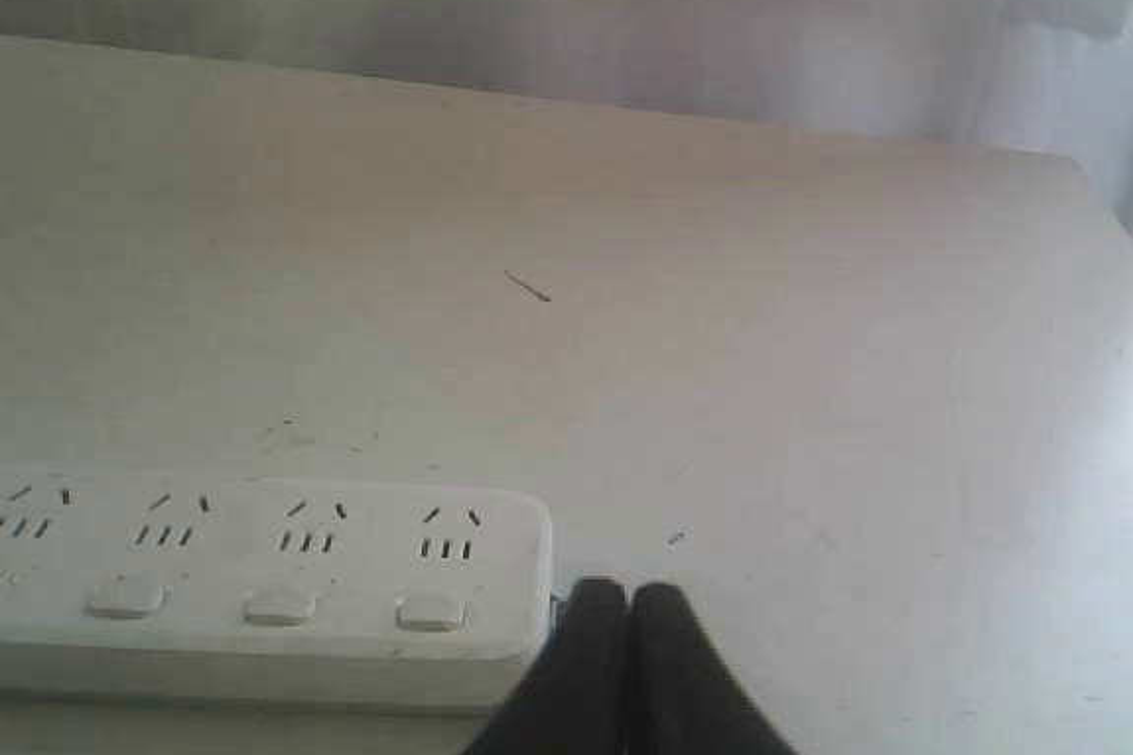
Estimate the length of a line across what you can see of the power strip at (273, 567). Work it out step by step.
Actual span ≈ 6.7 cm
Opposite edges: (268, 701), (277, 479)
Apparent span = √((277 − 268)² + (701 − 479)²) = 222 px
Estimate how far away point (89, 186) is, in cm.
56.0
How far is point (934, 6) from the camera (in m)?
0.727
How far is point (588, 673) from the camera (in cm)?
9.2
